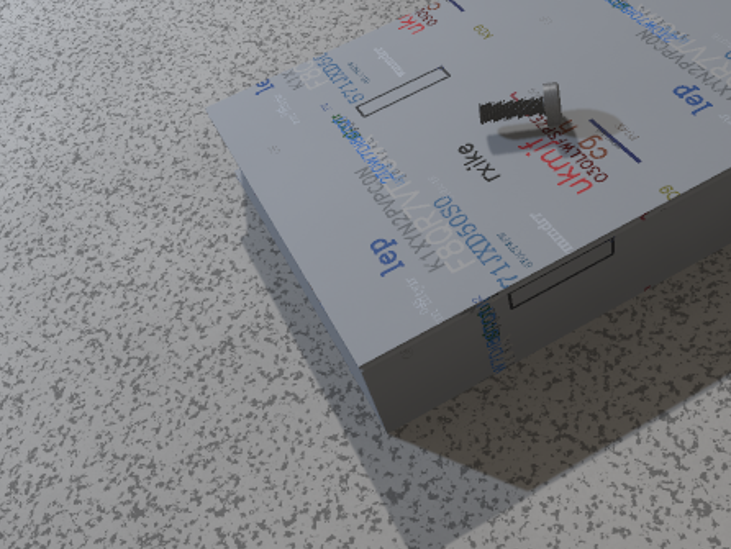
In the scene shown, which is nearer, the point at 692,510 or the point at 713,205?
the point at 692,510

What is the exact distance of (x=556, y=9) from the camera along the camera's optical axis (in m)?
0.273

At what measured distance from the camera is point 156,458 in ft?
0.761

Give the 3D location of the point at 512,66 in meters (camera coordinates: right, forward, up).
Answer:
(0.043, 0.259, 0.061)

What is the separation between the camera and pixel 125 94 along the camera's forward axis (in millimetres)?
350

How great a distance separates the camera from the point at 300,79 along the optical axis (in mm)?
280

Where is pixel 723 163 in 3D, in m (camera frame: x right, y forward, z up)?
(0.088, 0.214, 0.028)

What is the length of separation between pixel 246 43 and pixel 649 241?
0.199 metres

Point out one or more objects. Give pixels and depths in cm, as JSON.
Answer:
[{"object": "bolt", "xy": [526, 107], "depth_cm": 23.4}, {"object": "book", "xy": [587, 204], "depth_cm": 21.6}]

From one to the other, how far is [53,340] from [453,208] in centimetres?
12.8

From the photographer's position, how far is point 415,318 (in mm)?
205

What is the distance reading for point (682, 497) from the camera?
0.625 feet

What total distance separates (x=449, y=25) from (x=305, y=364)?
11.9 cm

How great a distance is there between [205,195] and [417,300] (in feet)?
0.375

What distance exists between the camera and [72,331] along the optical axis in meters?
0.270

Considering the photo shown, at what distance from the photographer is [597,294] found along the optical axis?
0.220 m
